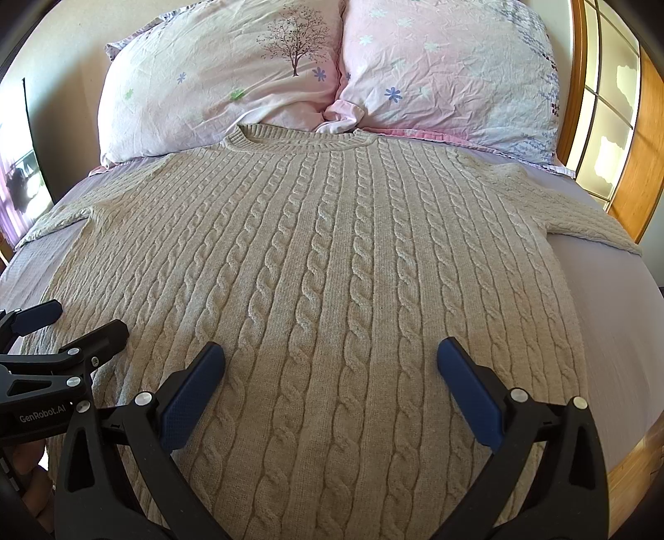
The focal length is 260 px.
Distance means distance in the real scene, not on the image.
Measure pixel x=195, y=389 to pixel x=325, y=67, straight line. About 45.0 cm.
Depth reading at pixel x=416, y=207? Approximately 19.6 cm.
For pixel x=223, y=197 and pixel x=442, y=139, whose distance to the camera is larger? I think pixel x=442, y=139.
